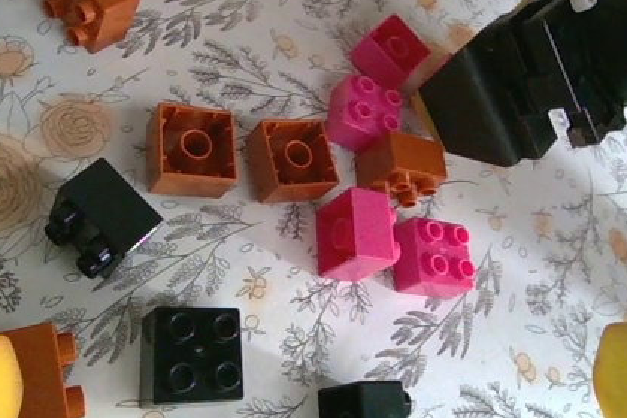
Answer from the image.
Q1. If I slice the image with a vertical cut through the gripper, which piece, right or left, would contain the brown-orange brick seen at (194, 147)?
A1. left

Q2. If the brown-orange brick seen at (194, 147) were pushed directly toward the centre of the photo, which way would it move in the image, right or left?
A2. right

